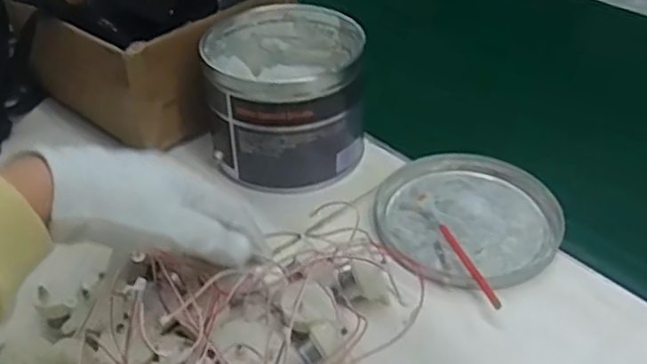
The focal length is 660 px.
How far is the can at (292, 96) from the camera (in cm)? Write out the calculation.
Endpoints: (281, 4), (281, 191)
Real size: about 15.4 cm
Size in pixels = 191 - 4 = 187 px
Depth = focal length * real size / size in pixels = 660 * 15.4 / 187 = 54.4 cm
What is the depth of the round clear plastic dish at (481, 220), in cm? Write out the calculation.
Endpoints: (374, 220), (564, 220)
Real size: about 14.0 cm
Size in pixels = 564 - 374 = 190 px
Depth = focal length * real size / size in pixels = 660 * 14.0 / 190 = 48.6 cm
